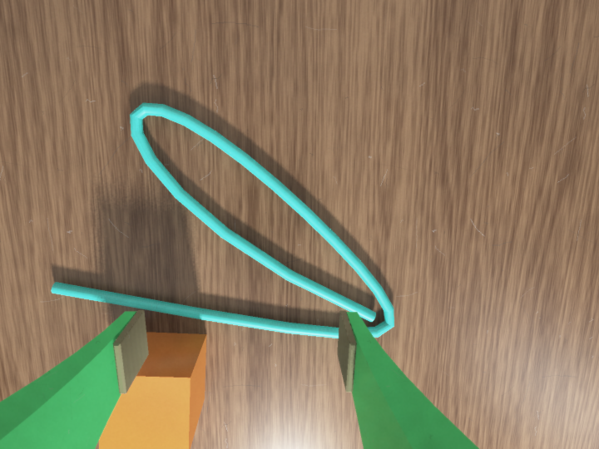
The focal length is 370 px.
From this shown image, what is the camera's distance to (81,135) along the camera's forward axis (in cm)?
20.4

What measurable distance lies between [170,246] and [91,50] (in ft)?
0.374

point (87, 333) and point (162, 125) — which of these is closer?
point (162, 125)

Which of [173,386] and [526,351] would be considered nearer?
[173,386]

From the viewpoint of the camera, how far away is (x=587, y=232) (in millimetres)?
235

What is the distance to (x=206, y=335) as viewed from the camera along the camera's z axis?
0.231 metres

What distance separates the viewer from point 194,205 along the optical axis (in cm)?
20.9

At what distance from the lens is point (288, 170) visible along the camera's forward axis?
0.215m

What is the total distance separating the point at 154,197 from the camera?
0.699 ft

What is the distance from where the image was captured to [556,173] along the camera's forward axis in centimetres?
22.6

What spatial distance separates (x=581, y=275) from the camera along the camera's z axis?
0.241 meters

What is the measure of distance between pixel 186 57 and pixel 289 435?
0.805 ft

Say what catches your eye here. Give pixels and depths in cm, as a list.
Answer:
- cube (161, 397): 18.7 cm

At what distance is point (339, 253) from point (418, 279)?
5.6cm

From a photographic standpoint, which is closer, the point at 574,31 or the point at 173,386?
the point at 173,386

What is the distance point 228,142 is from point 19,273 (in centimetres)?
14.6

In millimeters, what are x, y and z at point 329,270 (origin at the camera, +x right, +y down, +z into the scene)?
(19, 29, 228)

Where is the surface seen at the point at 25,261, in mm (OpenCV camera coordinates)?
(-161, 22, 215)
